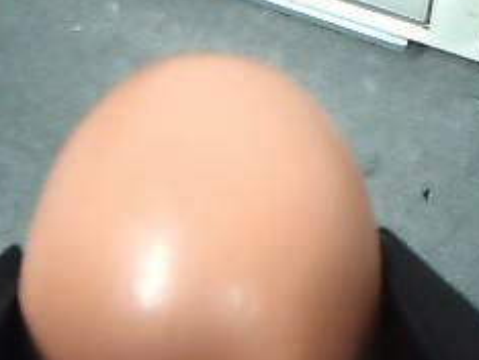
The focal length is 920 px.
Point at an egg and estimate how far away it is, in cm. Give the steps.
Position in the image: (203, 275)
Opposite edges: (19, 296), (377, 296)
Apparent size = 377 − 19 = 358 px
Physical size ≈ 3.9 cm
Depth = focal length × physical size ÷ apparent size = 920 × 3.9 ÷ 358 = 10.0 cm
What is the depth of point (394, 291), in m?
0.103
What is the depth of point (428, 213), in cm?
37.3
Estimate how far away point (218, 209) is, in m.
0.096
